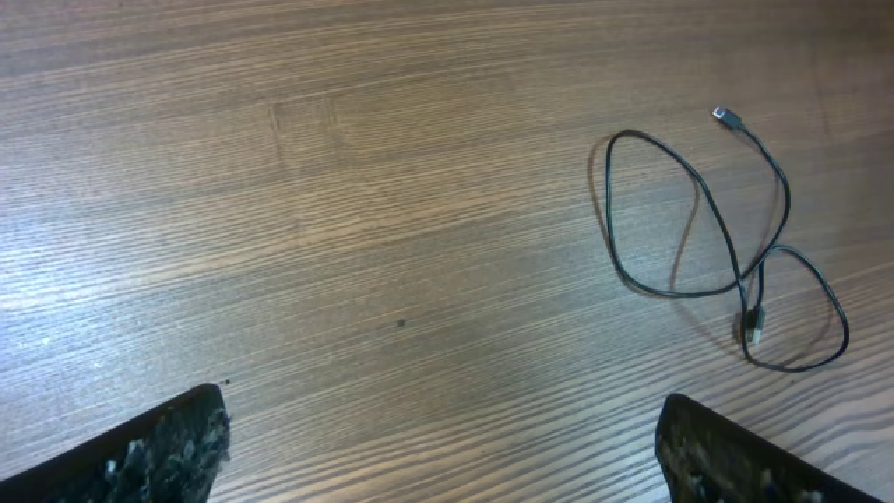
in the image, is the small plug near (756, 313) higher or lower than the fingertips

higher

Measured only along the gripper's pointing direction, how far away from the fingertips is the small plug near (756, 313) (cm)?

23.8 cm

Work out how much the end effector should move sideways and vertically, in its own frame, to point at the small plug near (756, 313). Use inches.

right by 9.9 in, then down by 5.3 in

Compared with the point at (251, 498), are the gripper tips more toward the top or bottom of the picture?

top

